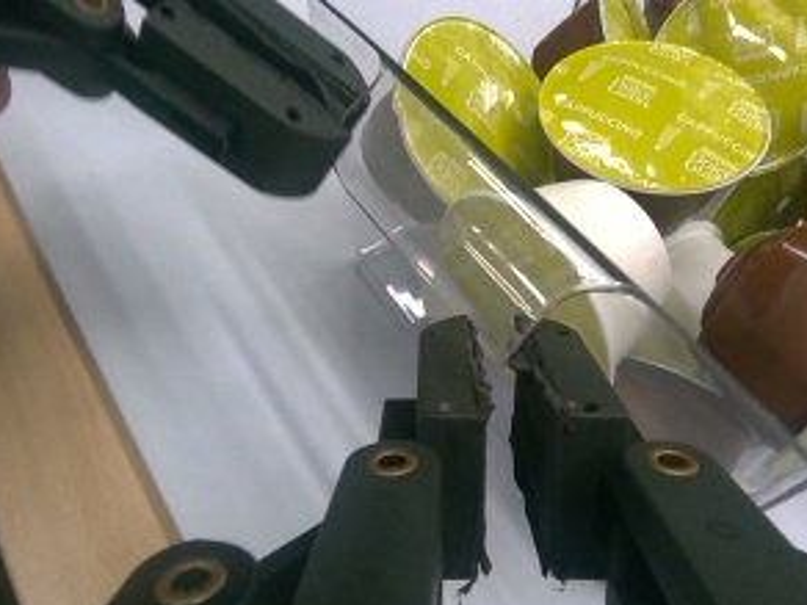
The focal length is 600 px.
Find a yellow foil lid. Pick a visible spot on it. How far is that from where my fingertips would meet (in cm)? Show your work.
Where the fingertips would meet: pixel (488, 365), depth ~ 11.2 cm
Yellow foil lid: pixel (650, 114), depth ~ 13.8 cm
Forward = object depth - fingertip depth = 13.8 - 11.2 = 2.6 cm
Right of the fingertips ~ 3.9 cm
Down from the fingertips ~ -5.6 cm
Distance = sqrt(forward**2 + right**2 + down**2) = sqrt(2.6**2 + 3.9**2 + (-5.6)**2) = 7.3 cm
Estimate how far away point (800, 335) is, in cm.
10.7
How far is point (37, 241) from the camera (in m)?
0.221
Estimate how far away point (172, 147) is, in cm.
25.1
